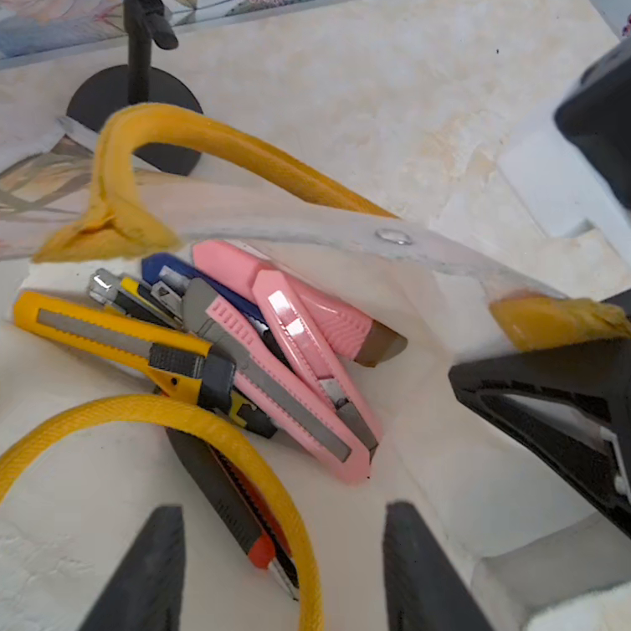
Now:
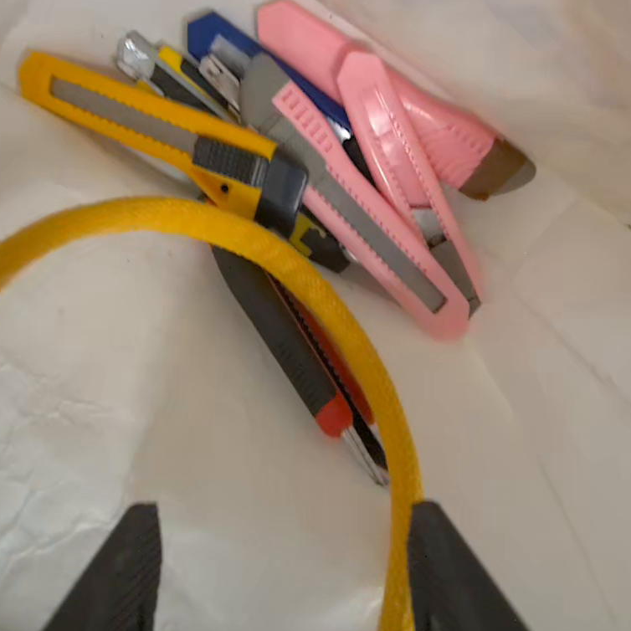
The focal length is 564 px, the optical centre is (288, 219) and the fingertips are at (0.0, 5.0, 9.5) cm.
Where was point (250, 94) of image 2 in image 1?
[189, 308]
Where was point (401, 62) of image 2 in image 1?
[296, 273]
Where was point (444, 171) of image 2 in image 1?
[341, 347]
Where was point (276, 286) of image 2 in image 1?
[216, 454]
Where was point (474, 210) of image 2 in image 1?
[367, 375]
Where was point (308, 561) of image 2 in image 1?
out of view
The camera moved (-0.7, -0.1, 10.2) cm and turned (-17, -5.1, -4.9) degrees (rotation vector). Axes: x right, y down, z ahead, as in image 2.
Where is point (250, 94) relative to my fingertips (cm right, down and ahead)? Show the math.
Same point in image 1: (189, 308)
Lens distortion: small, but non-square pixels can throw off triangulation
Depth ≈ 27.0 cm
Right of the camera ≈ -1.8 cm
Down from the camera ≈ -5.6 cm
Offset = (right, down, depth) − fingertips = (-1.8, -5.6, 27.0) − (0.0, 5.0, 9.5) = (-1.8, -10.6, 17.5) cm
Between the fingers? no
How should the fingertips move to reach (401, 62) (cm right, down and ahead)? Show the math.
Same point in image 1: (296, 273)
Lens distortion: small, but non-square pixels can throw off triangulation
Depth ≈ 25.2 cm
Right of the camera ≈ 5.1 cm
Down from the camera ≈ -6.6 cm
Offset = (right, down, depth) − fingertips = (5.1, -6.6, 25.2) − (0.0, 5.0, 9.5) = (5.1, -11.6, 15.7) cm
Between the fingers? no
